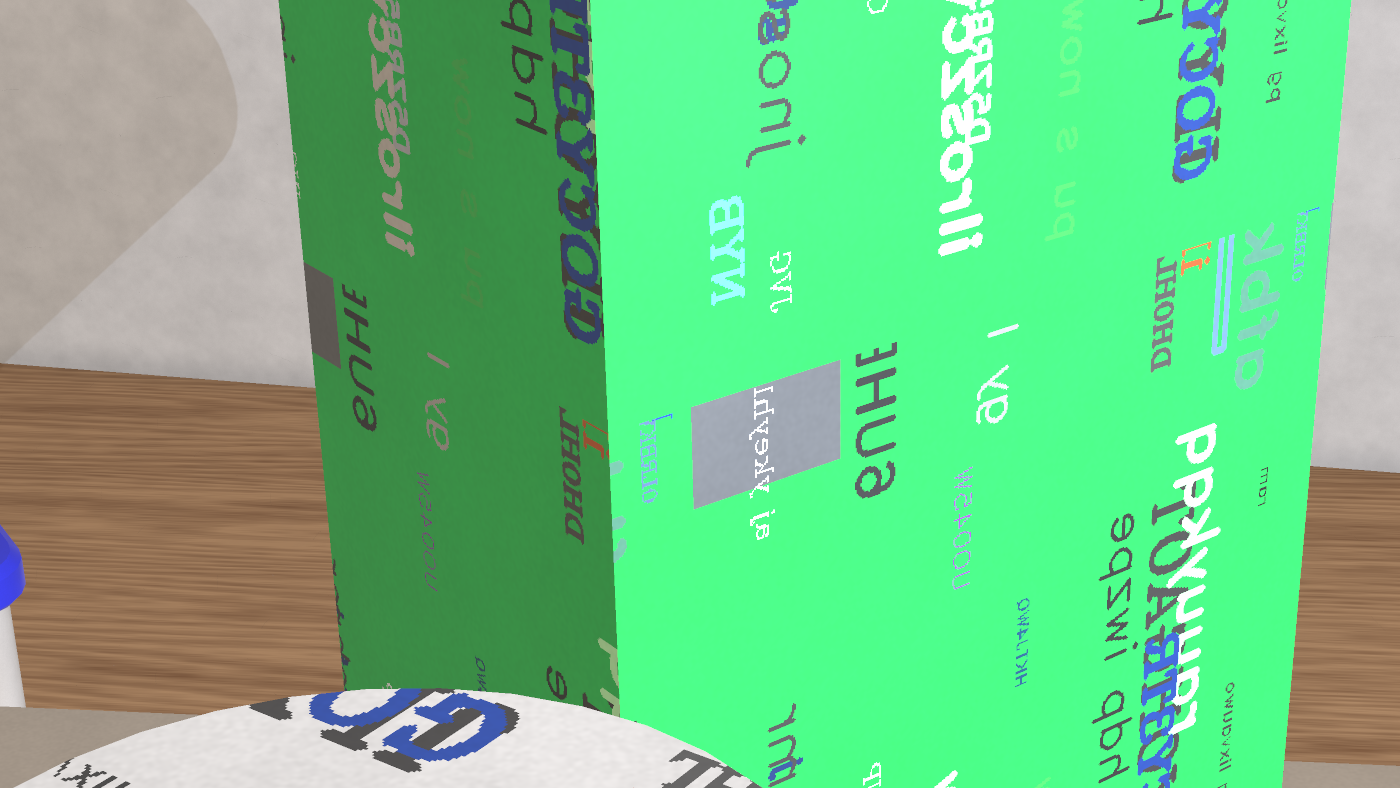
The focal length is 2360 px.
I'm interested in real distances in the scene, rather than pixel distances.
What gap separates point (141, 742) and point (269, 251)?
2670 millimetres

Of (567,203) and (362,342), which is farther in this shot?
(362,342)

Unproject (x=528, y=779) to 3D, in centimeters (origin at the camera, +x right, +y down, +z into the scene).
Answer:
(-1.3, 2.8, 17.3)

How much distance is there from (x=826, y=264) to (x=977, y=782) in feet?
0.240

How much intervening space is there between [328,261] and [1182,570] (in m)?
0.109

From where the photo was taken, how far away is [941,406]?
25.2cm

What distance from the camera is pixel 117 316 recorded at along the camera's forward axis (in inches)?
113.64

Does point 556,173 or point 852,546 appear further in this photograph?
point 852,546

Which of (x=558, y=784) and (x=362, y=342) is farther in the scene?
(x=362, y=342)

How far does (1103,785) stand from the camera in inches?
11.42

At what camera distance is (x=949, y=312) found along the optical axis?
24.8 cm

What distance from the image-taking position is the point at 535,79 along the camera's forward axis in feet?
0.719

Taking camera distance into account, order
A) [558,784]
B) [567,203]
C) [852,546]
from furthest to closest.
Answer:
1. [852,546]
2. [567,203]
3. [558,784]

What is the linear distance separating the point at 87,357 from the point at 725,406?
2.793 m

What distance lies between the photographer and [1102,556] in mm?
276

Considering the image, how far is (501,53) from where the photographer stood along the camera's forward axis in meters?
0.223

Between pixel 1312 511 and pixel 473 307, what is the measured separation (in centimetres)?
235.3

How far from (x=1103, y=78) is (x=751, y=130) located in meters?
0.047

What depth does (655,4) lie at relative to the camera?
0.213 metres

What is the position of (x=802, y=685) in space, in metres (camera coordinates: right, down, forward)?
(0.011, 0.031, 0.252)

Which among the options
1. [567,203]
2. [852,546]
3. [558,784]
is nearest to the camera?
[558,784]

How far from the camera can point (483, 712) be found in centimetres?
18.2

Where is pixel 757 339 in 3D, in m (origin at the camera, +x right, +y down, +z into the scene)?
(0.006, -0.005, 0.233)
